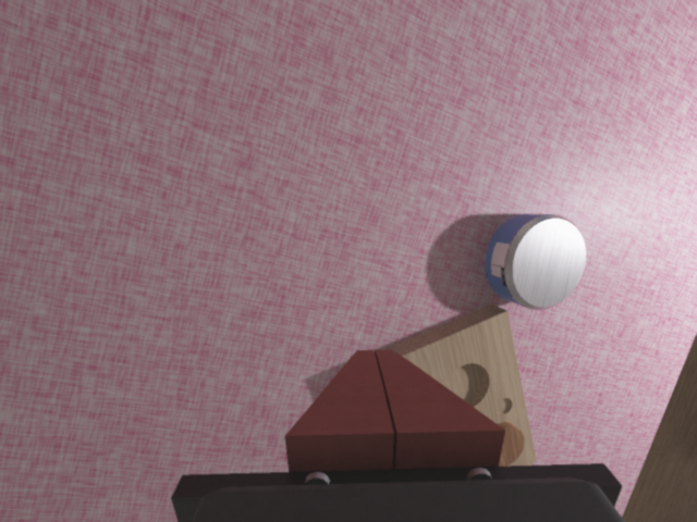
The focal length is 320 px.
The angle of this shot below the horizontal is 73°.
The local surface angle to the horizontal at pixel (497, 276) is 90°.
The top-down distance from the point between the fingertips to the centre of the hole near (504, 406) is 219 mm.
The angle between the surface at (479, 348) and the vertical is 90°.
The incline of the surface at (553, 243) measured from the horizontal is 0°.
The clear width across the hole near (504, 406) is 17 mm.
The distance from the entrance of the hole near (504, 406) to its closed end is 3 mm.
